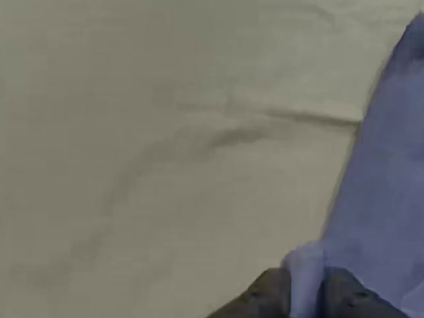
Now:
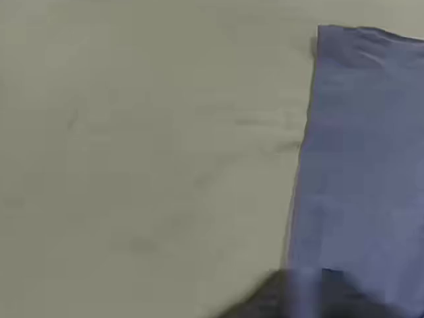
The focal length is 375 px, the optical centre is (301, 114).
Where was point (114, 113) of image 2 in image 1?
[23, 107]
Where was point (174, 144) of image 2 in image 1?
[83, 149]
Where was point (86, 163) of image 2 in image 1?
out of view
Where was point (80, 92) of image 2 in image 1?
out of view
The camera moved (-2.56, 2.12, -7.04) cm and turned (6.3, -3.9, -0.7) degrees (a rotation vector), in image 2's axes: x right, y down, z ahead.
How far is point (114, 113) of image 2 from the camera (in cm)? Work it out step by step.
Same point in image 1: (23, 107)
Lens distortion: too large to triangulate
Depth: about 33.0 cm
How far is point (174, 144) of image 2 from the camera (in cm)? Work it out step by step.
Same point in image 1: (83, 149)
Lens distortion: too large to triangulate
Depth: about 30.1 cm
